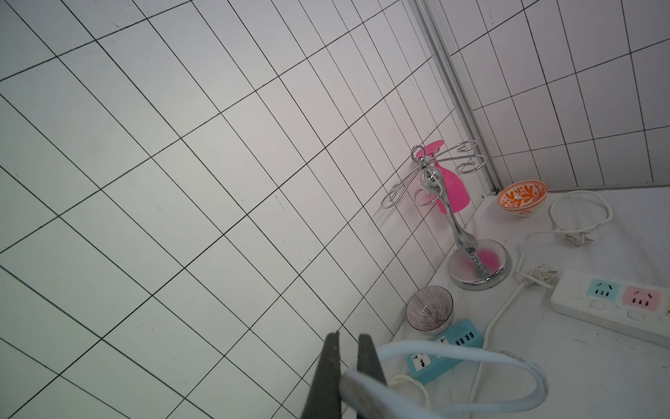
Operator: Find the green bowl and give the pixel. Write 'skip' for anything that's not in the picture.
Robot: skip
Operator: Tell me how far into the scene pixel x=343, y=74 sits, measured from the camera. Report lengths in centimeters.
Robot: Approx. 55.8 cm
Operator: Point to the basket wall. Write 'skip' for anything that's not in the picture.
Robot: skip
Operator: For the log: distance between pixel x=516, y=215 and the orange-patterned bowl near x=524, y=197? Report lengths in centimeters. Write 'skip' for anything that's not in the picture.
Robot: Approx. 5.2 cm
